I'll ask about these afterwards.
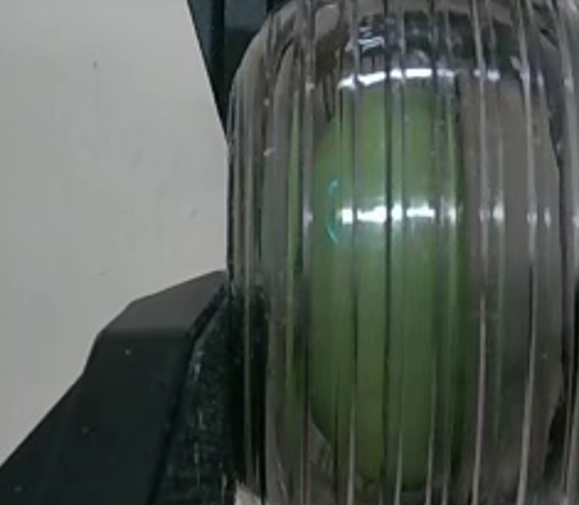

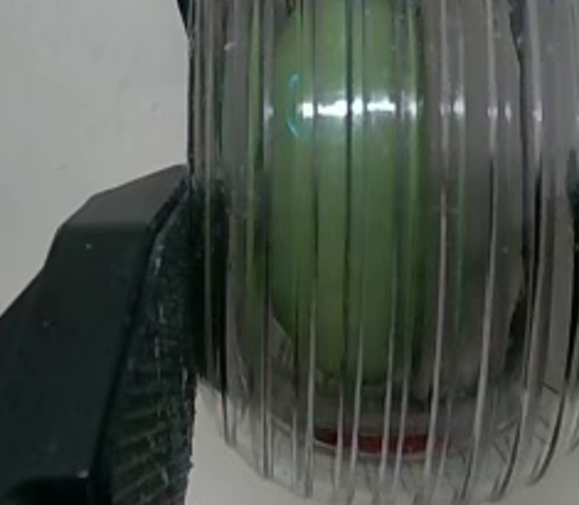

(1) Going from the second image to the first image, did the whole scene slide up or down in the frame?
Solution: down
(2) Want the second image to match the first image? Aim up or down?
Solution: up
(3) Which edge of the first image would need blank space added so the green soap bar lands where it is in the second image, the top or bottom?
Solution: bottom
